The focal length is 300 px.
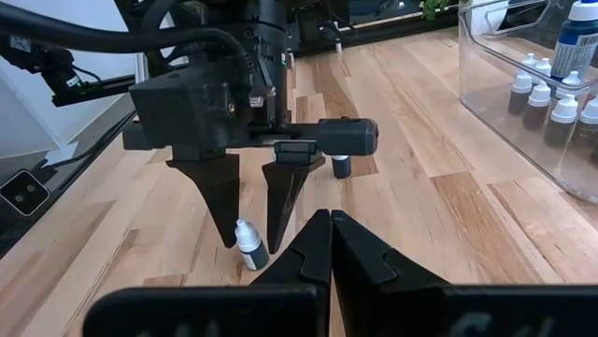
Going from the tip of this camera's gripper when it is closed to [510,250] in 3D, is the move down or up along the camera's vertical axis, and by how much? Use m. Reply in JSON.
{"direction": "down", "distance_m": 0.040}

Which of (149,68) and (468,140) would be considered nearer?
(468,140)

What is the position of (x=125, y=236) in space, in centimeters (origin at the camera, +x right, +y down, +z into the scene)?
(-17.8, 6.8, 31.3)

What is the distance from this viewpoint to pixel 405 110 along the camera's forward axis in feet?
1.331

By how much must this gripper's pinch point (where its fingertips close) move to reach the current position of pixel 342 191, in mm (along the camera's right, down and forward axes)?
(33, 3, 196)

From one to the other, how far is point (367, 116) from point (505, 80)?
158 mm

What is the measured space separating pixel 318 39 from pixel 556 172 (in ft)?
1.752

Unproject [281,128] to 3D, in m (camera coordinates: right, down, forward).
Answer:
(-0.011, -0.027, 0.204)

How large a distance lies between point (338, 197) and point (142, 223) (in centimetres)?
20.9

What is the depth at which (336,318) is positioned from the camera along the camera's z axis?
20.5cm

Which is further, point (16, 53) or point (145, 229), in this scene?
point (16, 53)

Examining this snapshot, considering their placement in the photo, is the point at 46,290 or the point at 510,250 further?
the point at 46,290

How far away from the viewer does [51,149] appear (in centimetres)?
250.1

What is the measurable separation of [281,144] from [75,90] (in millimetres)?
732

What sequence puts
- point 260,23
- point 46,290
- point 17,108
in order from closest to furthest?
point 260,23
point 46,290
point 17,108

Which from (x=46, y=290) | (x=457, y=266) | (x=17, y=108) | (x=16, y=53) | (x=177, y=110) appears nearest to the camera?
(x=177, y=110)

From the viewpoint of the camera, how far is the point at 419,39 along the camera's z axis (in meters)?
0.627

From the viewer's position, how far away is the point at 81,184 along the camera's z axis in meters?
0.414

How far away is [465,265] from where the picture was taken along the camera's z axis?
0.712ft

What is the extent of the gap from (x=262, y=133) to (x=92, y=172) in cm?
36.2

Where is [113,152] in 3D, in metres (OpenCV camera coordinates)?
(-0.293, -0.028, 0.481)

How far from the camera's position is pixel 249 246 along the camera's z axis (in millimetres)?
233

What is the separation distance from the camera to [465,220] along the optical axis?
9.77 inches

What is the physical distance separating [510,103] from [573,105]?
0.059 m

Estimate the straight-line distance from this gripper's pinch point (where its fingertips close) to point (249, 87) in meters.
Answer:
0.086

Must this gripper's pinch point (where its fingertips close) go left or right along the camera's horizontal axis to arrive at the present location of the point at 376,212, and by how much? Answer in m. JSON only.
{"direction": "right", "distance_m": 0.059}

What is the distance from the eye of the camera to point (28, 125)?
2356 mm
